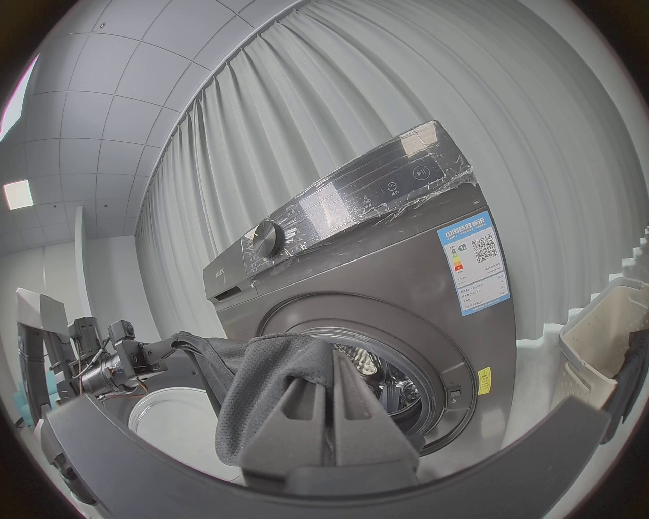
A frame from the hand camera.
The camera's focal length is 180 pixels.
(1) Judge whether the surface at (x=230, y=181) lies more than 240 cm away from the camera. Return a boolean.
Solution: False
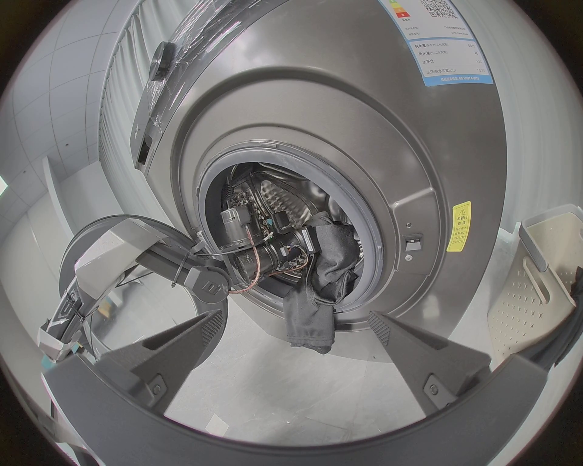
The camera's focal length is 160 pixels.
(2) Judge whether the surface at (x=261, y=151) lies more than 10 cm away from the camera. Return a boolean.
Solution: True
